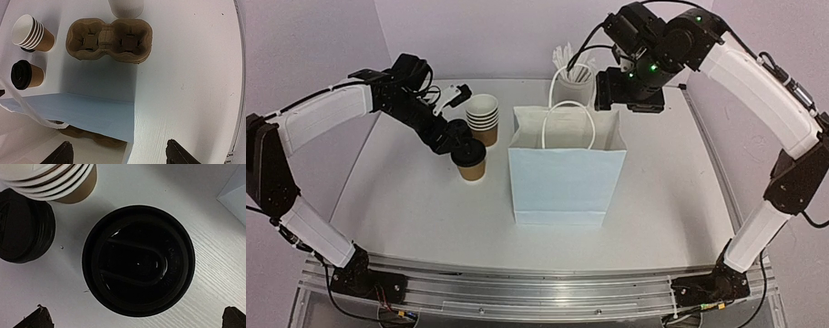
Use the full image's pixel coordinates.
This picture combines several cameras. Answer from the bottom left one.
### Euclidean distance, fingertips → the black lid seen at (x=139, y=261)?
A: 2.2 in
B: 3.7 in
A

